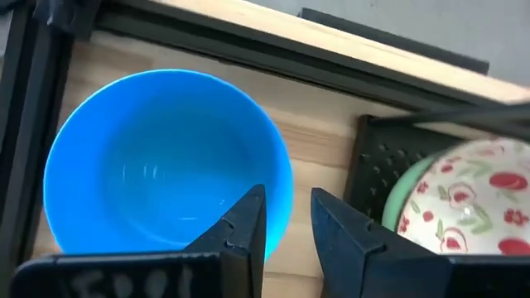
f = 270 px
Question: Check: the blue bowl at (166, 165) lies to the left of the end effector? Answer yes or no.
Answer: yes

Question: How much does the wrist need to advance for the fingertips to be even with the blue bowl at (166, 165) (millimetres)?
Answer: 59 millimeters

